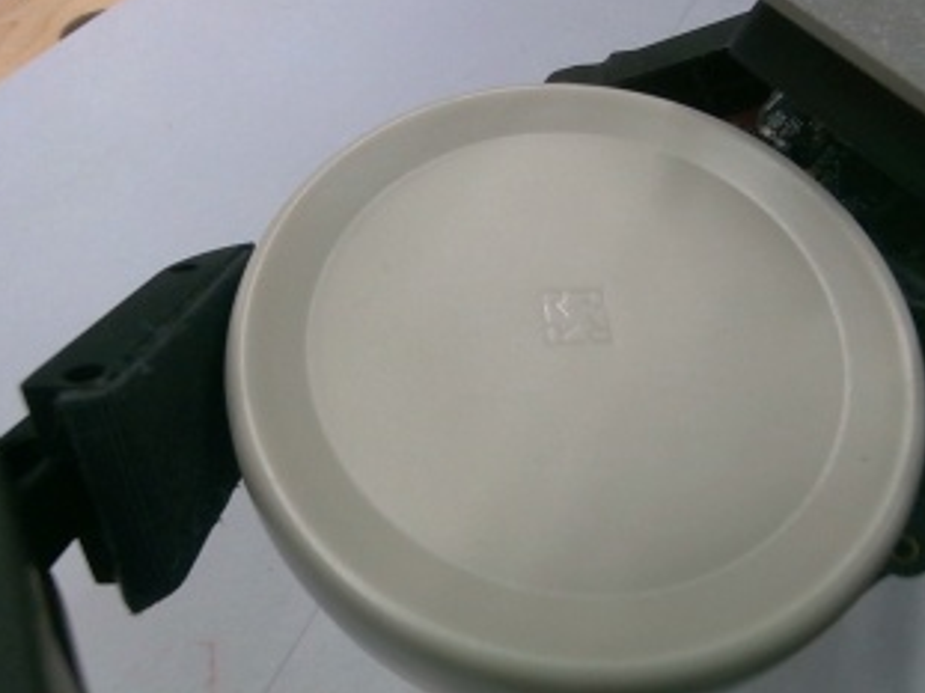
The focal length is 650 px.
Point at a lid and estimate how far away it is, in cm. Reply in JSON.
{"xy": [572, 340], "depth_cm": 8.0}
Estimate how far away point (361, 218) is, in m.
0.086
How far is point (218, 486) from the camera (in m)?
0.082
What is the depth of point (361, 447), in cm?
7.3
